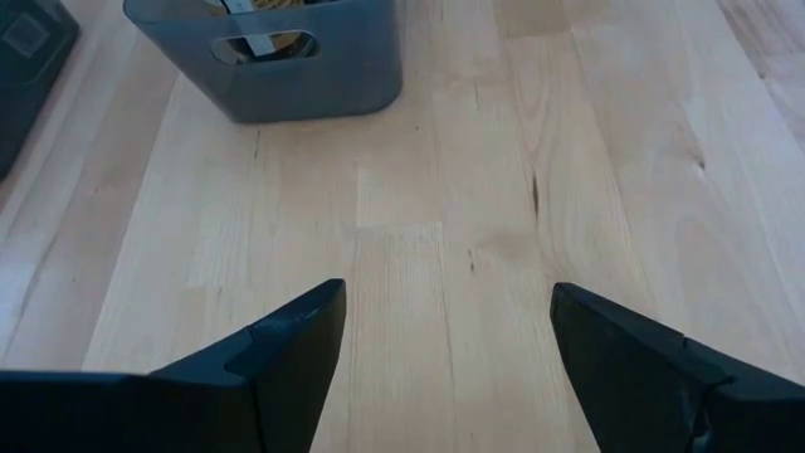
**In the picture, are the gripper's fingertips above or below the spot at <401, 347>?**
Above

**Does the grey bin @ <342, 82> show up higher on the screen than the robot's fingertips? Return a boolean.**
True

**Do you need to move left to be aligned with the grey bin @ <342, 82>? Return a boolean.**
True

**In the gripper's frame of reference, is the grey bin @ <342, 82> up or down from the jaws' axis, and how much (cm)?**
up 5.6

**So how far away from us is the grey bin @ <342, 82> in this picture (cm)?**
22.4

